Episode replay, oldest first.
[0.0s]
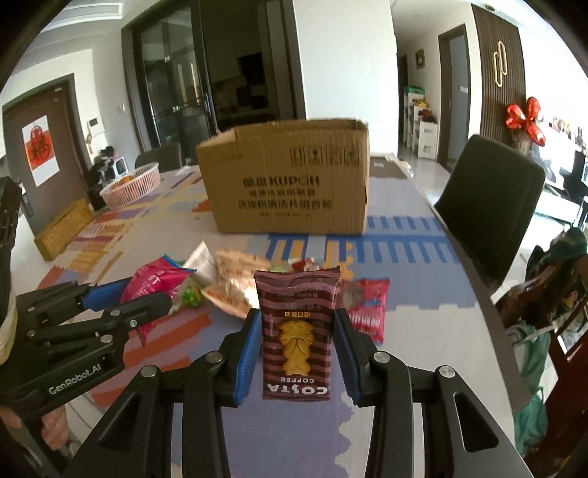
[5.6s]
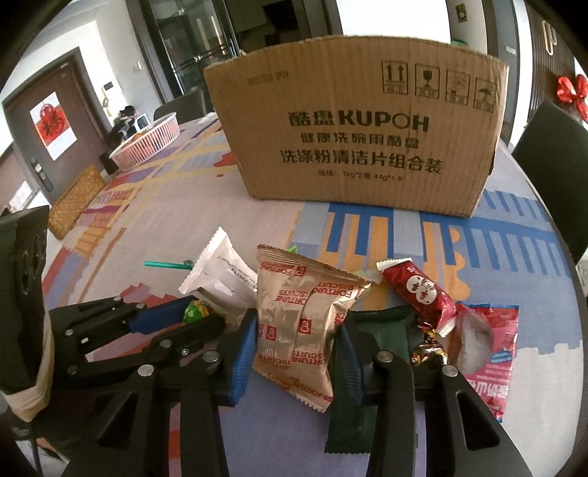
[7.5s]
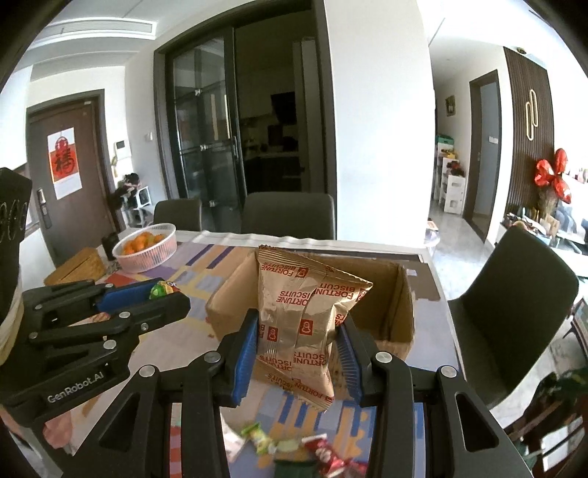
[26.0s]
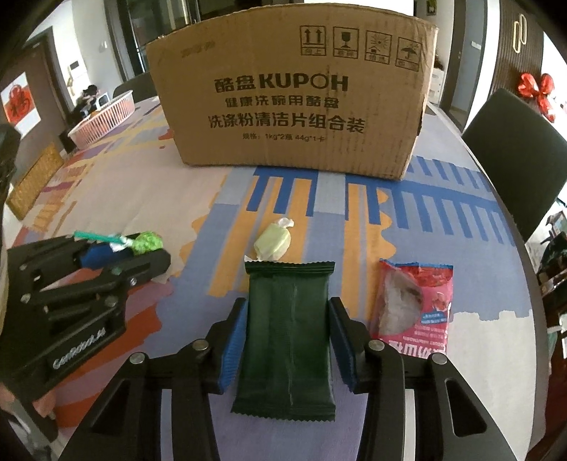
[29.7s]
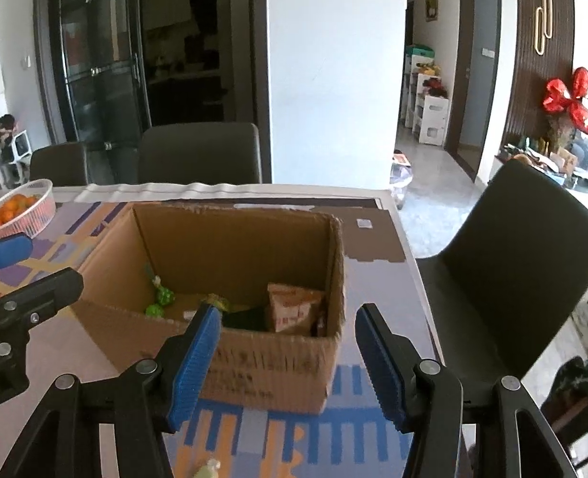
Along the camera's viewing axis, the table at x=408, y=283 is 41.6 centimetres out.
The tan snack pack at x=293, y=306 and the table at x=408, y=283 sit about 20.0 centimetres from each other.
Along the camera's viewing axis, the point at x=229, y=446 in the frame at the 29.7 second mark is 23.5 centimetres out.
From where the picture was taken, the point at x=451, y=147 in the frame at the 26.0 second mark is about 23.4 centimetres away.
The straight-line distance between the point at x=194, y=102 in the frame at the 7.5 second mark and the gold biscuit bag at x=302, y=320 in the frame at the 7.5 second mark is 205.3 centimetres.
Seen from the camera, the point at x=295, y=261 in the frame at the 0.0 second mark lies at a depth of 26.6 centimetres.
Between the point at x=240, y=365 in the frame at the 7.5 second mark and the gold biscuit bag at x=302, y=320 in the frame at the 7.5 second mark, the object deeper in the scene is the gold biscuit bag at x=302, y=320 in the frame at the 7.5 second mark.
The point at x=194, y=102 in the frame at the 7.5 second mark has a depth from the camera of 144.1 centimetres.
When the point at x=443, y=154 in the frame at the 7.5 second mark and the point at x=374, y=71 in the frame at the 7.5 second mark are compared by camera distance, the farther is the point at x=443, y=154 in the frame at the 7.5 second mark.
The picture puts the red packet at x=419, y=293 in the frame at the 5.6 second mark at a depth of 12.2 centimetres.
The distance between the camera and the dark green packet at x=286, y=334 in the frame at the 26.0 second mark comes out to 10.4 centimetres.
